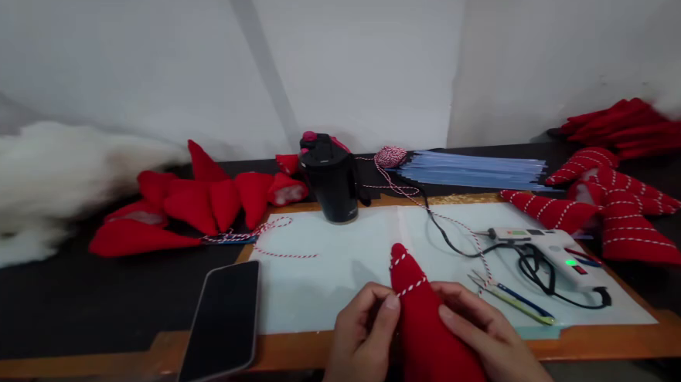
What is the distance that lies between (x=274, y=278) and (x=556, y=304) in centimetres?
38.5

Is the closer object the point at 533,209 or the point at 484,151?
the point at 533,209

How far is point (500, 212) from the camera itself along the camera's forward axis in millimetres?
437

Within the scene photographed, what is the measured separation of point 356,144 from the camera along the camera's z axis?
713 millimetres

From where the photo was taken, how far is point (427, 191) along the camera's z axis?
1.748 ft

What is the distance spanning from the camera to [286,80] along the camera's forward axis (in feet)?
1.896

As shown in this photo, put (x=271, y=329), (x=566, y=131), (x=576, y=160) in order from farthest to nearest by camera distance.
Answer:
(x=566, y=131), (x=576, y=160), (x=271, y=329)

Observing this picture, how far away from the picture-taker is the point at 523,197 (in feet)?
1.405

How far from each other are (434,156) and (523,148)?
1.617 ft

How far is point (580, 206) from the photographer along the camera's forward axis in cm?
35.0

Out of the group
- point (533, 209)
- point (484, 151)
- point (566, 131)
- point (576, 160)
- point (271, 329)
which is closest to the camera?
point (271, 329)

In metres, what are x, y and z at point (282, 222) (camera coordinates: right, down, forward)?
(-0.112, 0.079, 0.517)

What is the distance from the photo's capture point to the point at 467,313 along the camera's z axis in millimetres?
264

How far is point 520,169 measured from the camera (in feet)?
1.769

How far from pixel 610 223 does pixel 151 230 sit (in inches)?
31.04

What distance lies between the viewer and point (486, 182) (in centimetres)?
52.4

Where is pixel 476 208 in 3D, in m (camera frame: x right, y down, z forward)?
(0.266, 0.047, 0.459)

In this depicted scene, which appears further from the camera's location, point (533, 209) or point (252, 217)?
point (252, 217)

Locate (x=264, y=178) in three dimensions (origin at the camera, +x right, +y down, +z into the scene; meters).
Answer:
(-0.165, -0.038, 0.563)

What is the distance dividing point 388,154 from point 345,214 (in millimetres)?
252

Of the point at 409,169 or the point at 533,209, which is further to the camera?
the point at 409,169

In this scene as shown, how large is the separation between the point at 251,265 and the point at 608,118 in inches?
36.60

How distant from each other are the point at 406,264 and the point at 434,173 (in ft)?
1.296
